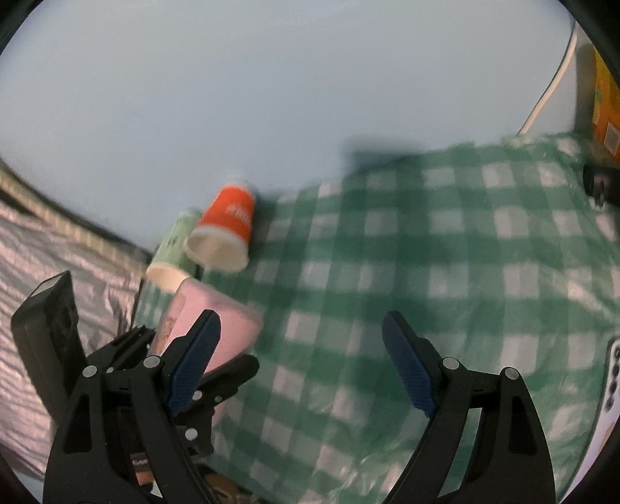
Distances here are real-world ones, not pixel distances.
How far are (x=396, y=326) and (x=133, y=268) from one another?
0.73m

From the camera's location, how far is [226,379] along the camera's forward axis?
0.446ft

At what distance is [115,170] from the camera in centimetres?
31.7

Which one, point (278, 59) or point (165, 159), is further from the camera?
point (165, 159)

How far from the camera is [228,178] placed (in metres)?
0.33

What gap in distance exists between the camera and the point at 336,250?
0.25m

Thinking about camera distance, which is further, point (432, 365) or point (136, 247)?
point (136, 247)

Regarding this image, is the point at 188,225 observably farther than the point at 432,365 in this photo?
Yes

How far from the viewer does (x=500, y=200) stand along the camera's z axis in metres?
0.16

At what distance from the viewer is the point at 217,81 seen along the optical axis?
18.8 centimetres

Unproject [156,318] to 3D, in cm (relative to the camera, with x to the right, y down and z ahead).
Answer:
(-29.7, 13.8, 41.5)

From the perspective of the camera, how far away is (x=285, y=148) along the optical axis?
0.884 feet

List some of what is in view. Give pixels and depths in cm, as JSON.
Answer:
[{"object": "cloth", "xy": [426, 271], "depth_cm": 18.7}, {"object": "pink cup", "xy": [235, 326], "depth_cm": 15.6}]

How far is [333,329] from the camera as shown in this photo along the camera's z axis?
8.40 inches

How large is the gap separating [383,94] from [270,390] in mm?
317

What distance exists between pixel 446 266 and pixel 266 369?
8.00 inches

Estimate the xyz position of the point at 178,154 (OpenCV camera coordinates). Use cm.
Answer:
(-17.4, -13.8, 28.8)

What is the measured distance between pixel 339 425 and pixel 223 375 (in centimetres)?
11.2
